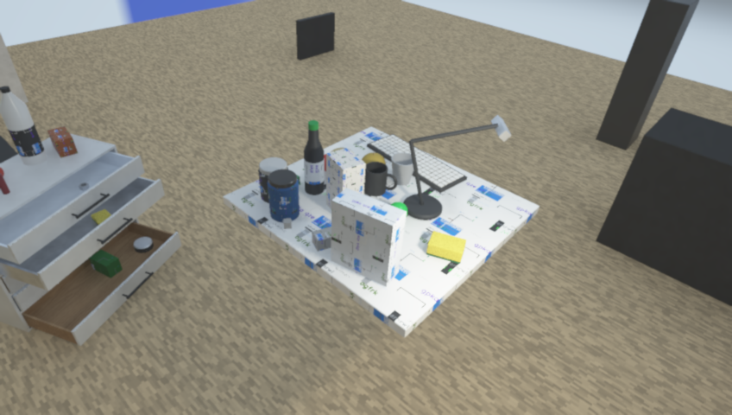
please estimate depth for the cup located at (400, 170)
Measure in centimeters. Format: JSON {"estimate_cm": 148}
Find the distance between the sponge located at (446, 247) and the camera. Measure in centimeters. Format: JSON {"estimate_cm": 123}
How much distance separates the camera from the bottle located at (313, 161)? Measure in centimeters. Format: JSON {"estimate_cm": 138}
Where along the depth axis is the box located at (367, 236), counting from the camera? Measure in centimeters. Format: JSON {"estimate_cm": 111}
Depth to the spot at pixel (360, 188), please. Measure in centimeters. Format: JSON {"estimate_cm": 132}
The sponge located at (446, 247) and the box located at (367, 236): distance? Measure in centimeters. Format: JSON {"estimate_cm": 24}
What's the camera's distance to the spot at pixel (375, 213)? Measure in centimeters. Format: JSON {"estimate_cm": 107}
